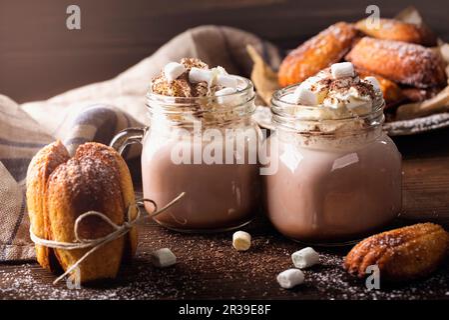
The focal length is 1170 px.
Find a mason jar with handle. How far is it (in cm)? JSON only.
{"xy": [201, 159], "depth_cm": 78.0}
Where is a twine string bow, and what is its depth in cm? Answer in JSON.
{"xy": [100, 240], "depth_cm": 72.1}
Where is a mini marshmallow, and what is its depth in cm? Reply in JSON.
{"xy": [310, 92], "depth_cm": 75.1}
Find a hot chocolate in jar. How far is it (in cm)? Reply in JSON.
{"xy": [331, 160], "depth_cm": 74.8}
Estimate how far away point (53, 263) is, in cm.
74.7
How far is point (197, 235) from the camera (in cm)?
80.4
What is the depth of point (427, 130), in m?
0.948
